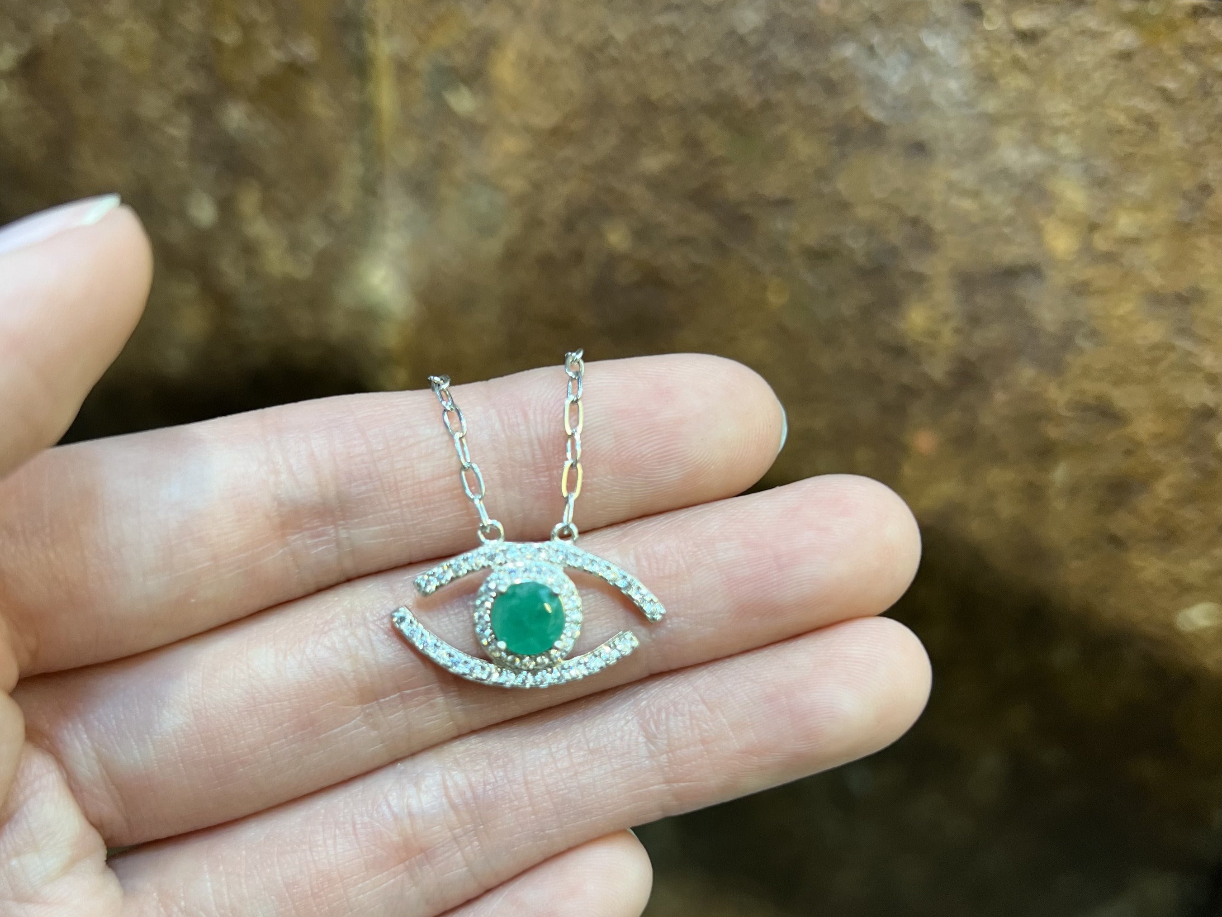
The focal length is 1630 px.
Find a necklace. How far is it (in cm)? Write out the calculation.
Location: (524, 576)
Edge pixels: (527, 685), (565, 357)
Span in the image = √((565 − 527)² + (685 − 357)²) = 330 px
Actual span ≈ 3.0 cm
Depth = focal length × actual span ÷ span in the image = 1630 × 3.0 ÷ 330 = 14.8 cm
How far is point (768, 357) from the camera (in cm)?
16.7
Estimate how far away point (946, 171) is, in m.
0.152
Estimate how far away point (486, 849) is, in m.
0.147
